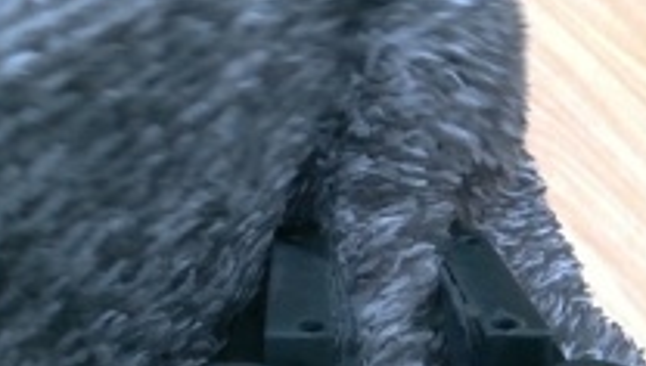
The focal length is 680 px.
**Question:** In this image, is pixel <26, 184> over 16 centimetres away from the camera?
**Answer:** no

**Question:** In this image, is the grey cloth at <131, 203> over 3.5 centimetres away from the camera?
**Answer:** yes

**Question:** In this image, is pixel <333, 265> over 13 centimetres away from the camera?
**Answer:** no

**Question:** In this image, is pixel <150, 268> over 5 centimetres away from the camera?
**Answer:** yes

